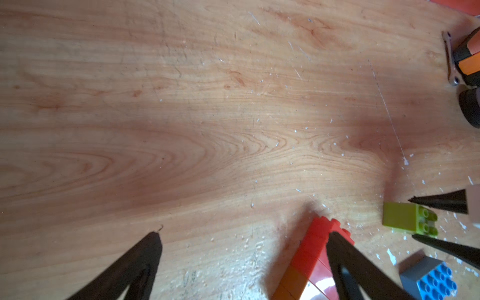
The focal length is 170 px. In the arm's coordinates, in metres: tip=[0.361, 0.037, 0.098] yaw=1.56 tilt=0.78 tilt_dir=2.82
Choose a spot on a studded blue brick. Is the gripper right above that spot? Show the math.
Studded blue brick: at (427, 281)
Where the gripper would land: (219, 219)
Offset right in the picture ≈ 0.260 m
Offset up in the picture ≈ -0.078 m
Picture right, in the arm's axes = (cos(yaw), sin(yaw)) = (cos(1.56), sin(1.56)) = (0.011, 1.000)
Picture up, in the arm's axes = (-sin(yaw), cos(yaw)) = (-1.000, 0.011)
Move = offset right × picture right + offset up × picture up = 0.260 × (0.011, 1.000) + (-0.078) × (-1.000, 0.011) = (0.081, 0.259) m
Goal = tip + move = (0.361, 0.037) + (0.081, 0.259) = (0.442, 0.296) m
Length of the move = √(0.081² + 0.259²) = 0.271 m
Lined up (within 0.02 m)? 0.271 ≥ 0.02, so no
